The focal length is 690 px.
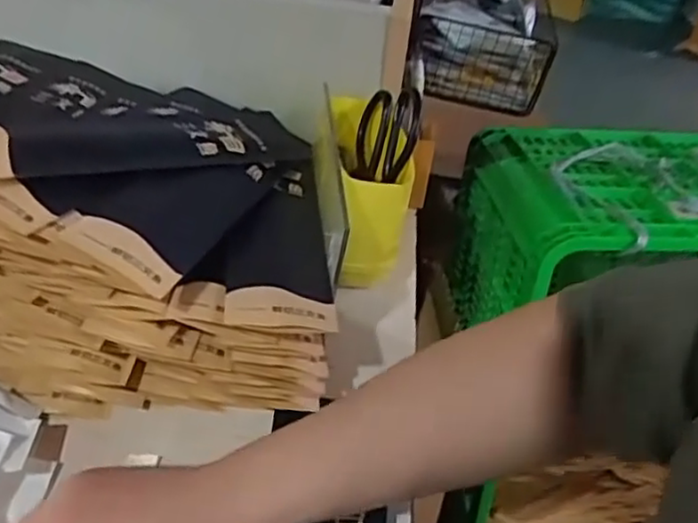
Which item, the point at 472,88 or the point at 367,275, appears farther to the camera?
the point at 472,88

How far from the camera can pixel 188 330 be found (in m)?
0.456

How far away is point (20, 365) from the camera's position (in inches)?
19.20

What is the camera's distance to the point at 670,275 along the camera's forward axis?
0.353 m

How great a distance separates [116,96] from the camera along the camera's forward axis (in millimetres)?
607

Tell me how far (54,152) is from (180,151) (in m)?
0.091

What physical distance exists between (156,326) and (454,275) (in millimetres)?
634

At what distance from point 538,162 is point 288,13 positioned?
15.39 inches

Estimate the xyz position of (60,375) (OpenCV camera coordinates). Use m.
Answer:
(-0.206, 0.081, 0.489)

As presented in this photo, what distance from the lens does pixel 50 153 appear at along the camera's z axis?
1.528ft

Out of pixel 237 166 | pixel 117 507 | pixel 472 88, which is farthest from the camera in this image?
pixel 472 88

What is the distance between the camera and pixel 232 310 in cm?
43.8

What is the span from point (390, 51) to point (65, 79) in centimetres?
28.4

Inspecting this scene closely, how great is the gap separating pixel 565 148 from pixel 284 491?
71.4 centimetres

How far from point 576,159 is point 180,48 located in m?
0.491

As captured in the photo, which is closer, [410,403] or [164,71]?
[410,403]

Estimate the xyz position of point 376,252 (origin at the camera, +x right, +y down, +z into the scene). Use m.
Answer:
(0.022, -0.008, 0.565)

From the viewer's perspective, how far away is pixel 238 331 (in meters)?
0.450

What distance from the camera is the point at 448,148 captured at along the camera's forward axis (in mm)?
1049

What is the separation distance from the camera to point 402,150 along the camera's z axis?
0.577m

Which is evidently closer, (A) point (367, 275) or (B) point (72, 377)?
(B) point (72, 377)

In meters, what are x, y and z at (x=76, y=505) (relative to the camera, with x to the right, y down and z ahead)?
(-0.132, 0.119, 0.333)

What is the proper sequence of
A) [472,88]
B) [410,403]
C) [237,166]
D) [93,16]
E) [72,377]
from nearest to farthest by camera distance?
[410,403], [72,377], [237,166], [93,16], [472,88]
